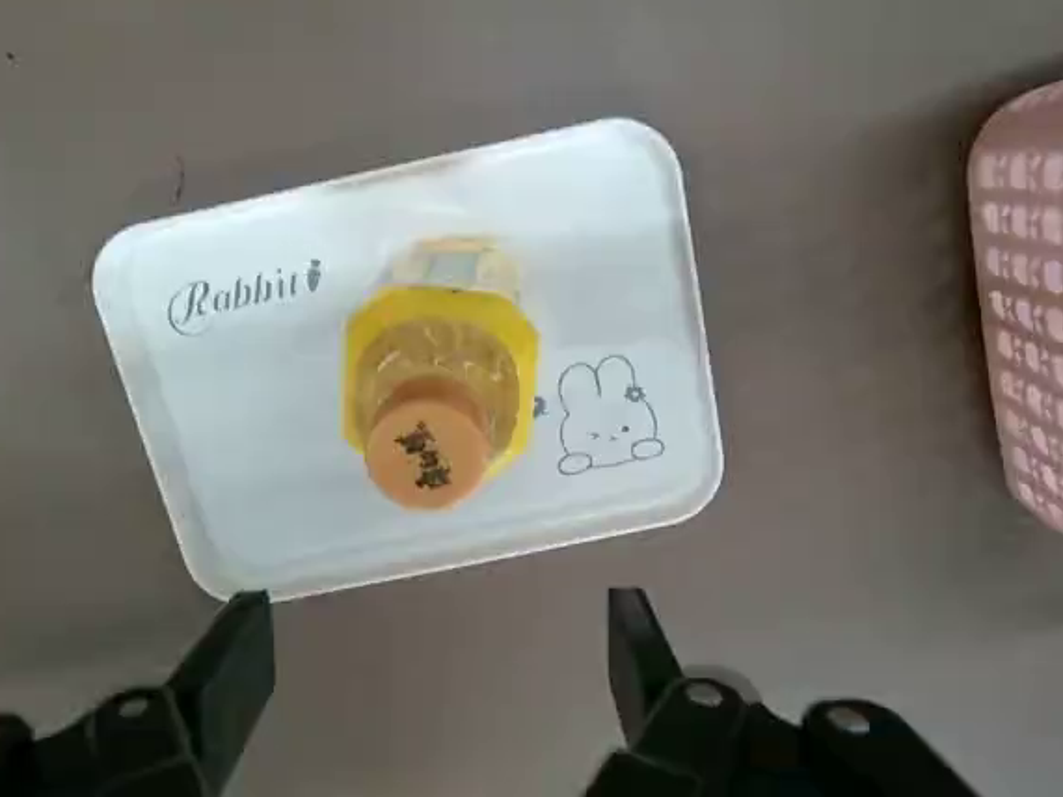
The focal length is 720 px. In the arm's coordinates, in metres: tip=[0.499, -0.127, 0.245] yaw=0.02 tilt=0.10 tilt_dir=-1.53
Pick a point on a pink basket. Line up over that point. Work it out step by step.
Pink basket: pixel (1026, 149)
Going straight down, the gripper lands at: (468, 360)
Offset right in the picture ≈ 0.246 m
Offset up in the picture ≈ 0.103 m
Picture right, in the arm's axes = (cos(yaw), sin(yaw)) = (cos(0.02), sin(0.02)) = (1.000, 0.020)
Picture up, in the arm's axes = (-sin(yaw), cos(yaw)) = (-0.020, 1.000)
Move = offset right · picture right + offset up · picture up = 0.246 · (1.000, 0.020) + 0.103 · (-0.020, 1.000) = (0.244, 0.108) m
Goal = tip + move = (0.499, -0.127) + (0.244, 0.108) = (0.743, -0.019) m
Distance to move = √(0.244² + 0.108²) = 0.267 m
Lined up to begin with (within 0.02 m)? 0.267 ≥ 0.02, so no
